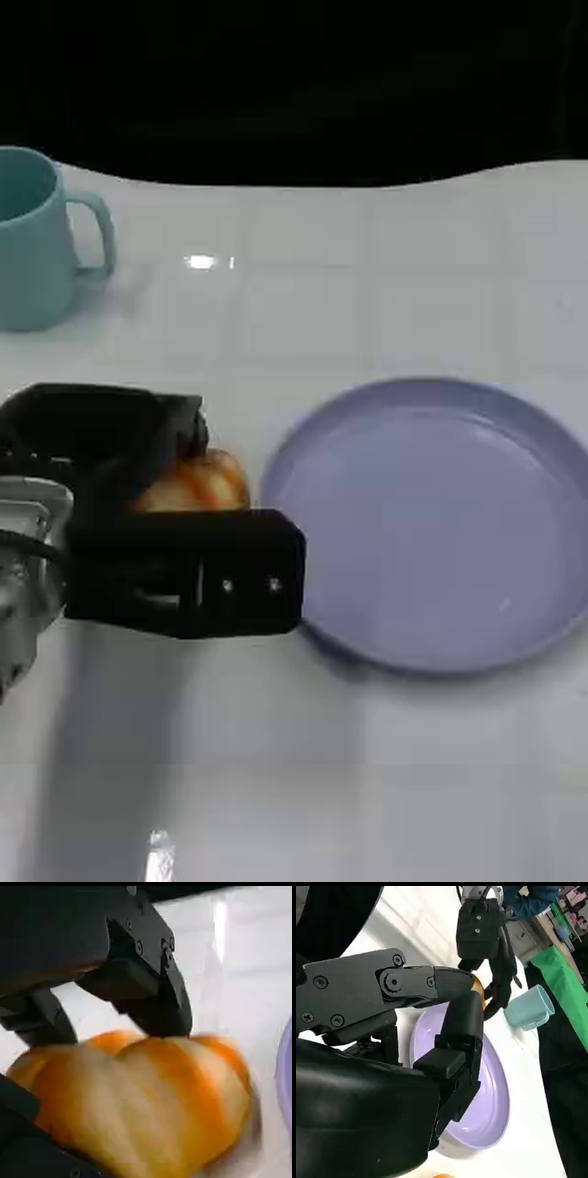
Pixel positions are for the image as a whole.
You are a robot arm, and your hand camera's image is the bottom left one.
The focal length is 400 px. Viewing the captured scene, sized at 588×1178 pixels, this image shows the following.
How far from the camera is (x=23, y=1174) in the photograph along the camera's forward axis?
0.290ft

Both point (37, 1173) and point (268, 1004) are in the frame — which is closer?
point (37, 1173)

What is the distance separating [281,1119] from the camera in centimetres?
16.0

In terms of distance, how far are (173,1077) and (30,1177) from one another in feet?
0.202

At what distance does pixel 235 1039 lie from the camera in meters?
0.210

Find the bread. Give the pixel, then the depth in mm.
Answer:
(136,1112), 124 mm

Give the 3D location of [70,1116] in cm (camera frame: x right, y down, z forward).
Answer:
(-2.2, 2.5, 11.5)

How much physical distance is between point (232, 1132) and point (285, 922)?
0.228 m

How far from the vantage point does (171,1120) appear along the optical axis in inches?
5.05

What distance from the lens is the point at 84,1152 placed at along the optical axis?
114mm

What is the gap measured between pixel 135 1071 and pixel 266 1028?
0.104 meters

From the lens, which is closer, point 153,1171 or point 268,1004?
point 153,1171

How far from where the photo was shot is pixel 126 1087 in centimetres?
12.7

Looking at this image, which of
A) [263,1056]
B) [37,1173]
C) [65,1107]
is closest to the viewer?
[37,1173]

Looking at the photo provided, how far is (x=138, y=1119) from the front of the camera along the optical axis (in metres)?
0.123

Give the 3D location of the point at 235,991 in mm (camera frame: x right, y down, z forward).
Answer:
(54, -24, 251)

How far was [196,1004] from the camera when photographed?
0.817 feet
